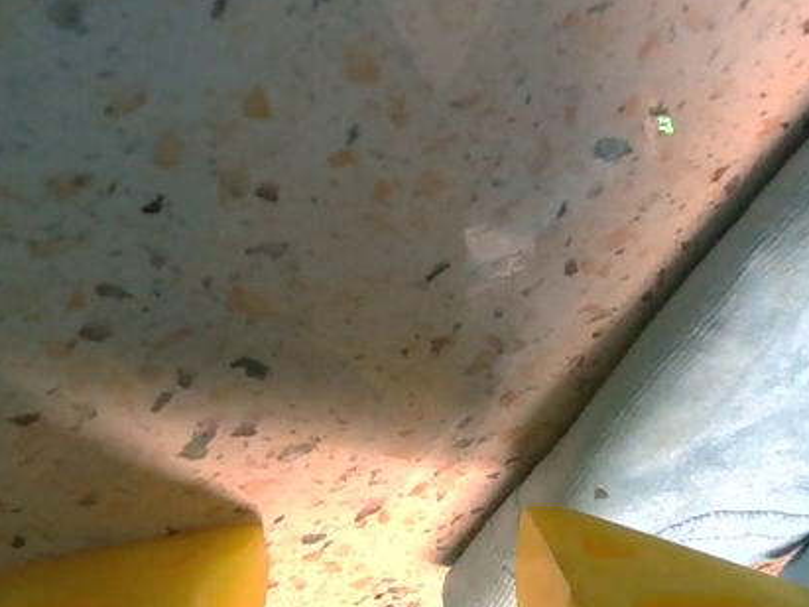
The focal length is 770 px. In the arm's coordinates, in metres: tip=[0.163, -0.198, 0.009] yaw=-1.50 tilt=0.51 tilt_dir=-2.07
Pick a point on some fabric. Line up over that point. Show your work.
Fabric: pixel (770, 391)
Spot straight below the gripper: (372, 519)
Error right in the picture ≈ 0.058 m
Error up in the picture ≈ 0.002 m
Picture right, in the arm's axes = (cos(yaw), sin(yaw)) = (cos(-1.50), sin(-1.50)) = (0.071, -0.997)
Picture up, in the arm's axes = (-sin(yaw), cos(yaw)) = (0.997, 0.071)
Move = error right × picture right + error up × picture up = 0.058 × (0.071, -0.997) + 0.002 × (0.997, 0.071) = (0.006, -0.058) m
Goal = tip + move = (0.163, -0.198) + (0.006, -0.058) = (0.169, -0.256) m
Length of the move = √(0.006² + (-0.058)²) = 0.058 m
Lined up to begin with (within 0.02 m)? 0.058 ≥ 0.02, so no
